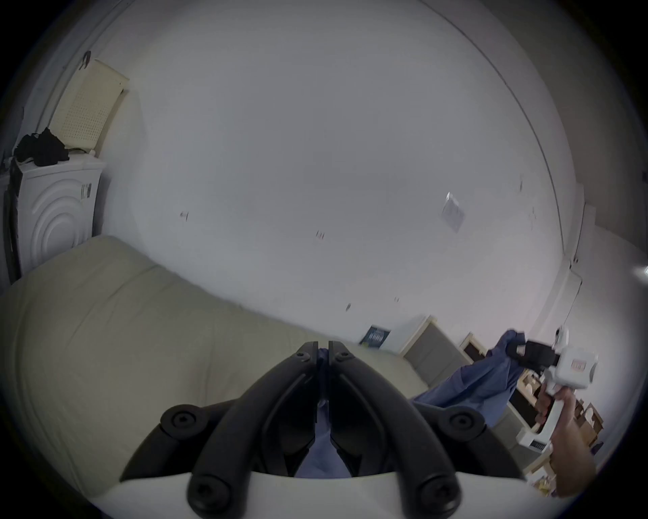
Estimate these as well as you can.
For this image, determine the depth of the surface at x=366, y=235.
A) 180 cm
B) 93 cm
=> B
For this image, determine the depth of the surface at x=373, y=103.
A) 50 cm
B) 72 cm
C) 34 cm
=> B
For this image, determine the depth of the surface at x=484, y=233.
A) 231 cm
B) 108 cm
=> B
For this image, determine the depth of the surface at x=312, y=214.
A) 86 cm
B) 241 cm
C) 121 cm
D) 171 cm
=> A
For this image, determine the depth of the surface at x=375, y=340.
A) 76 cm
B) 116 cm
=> B
